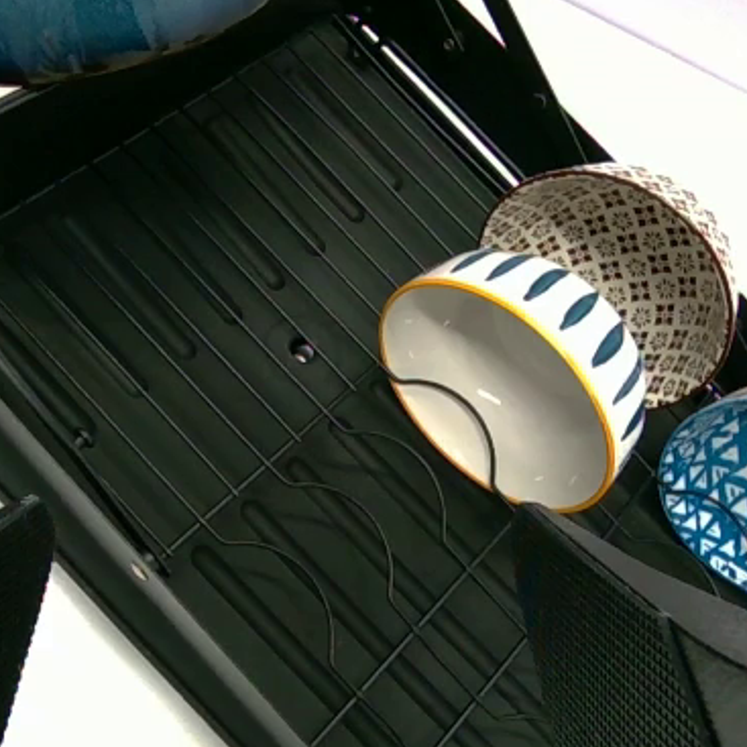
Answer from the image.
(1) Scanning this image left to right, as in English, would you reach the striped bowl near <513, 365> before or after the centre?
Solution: after
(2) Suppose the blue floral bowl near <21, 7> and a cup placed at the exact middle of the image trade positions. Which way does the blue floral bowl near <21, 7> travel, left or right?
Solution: right
